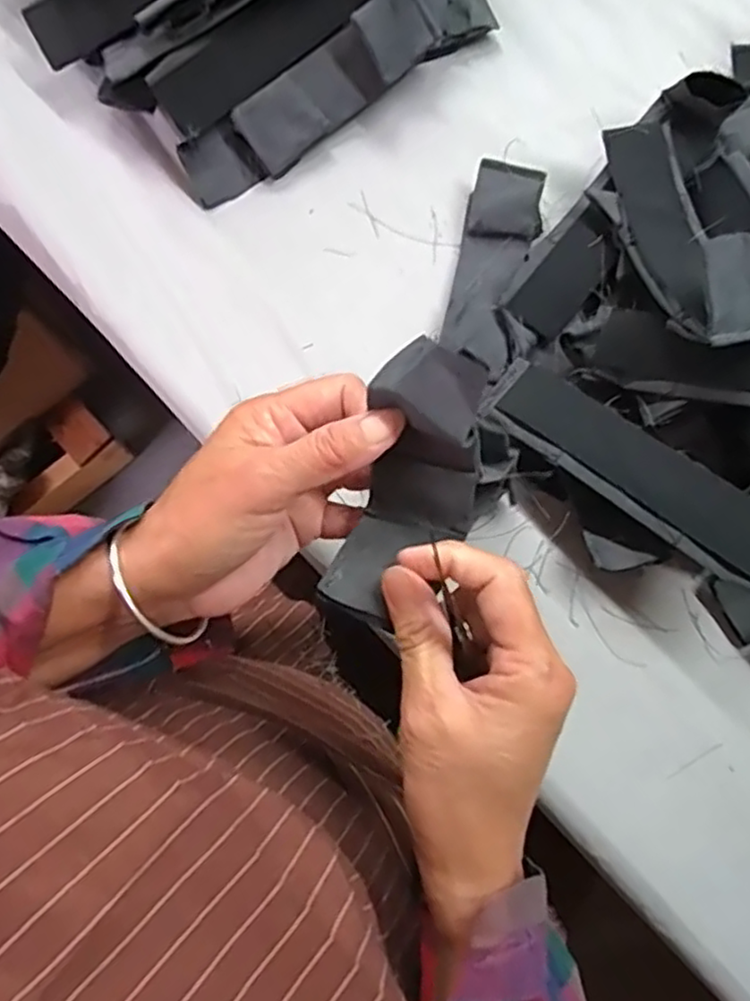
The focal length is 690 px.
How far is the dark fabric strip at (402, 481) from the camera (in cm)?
27.0
